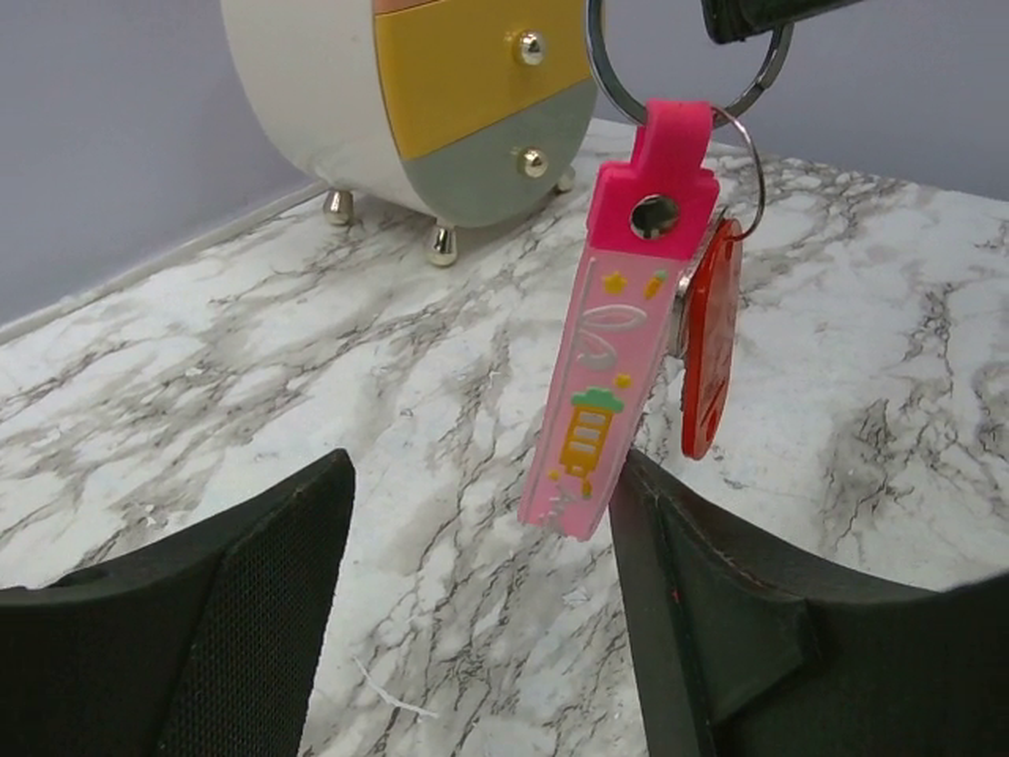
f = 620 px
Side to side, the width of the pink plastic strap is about 18 mm.
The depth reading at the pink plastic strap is 112 mm.
